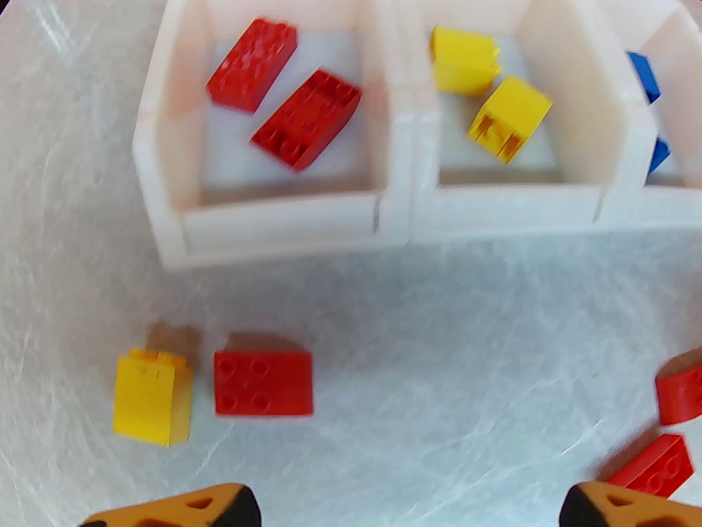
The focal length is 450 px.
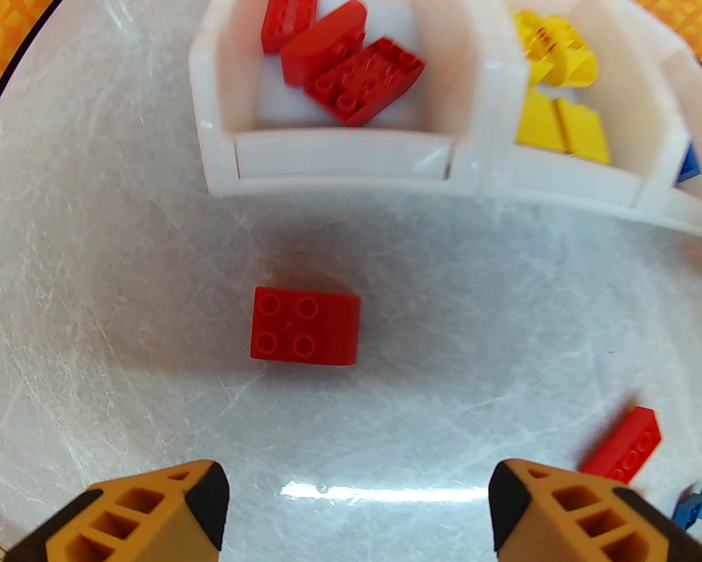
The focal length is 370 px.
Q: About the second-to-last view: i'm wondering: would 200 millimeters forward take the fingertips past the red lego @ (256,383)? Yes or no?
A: yes
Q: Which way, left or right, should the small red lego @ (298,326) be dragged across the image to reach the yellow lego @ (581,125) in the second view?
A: right
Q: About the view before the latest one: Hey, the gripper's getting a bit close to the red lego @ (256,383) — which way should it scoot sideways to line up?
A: left
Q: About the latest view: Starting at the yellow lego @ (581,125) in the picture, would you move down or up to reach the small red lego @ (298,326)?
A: down
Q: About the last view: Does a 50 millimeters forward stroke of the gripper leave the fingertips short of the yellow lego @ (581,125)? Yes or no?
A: yes
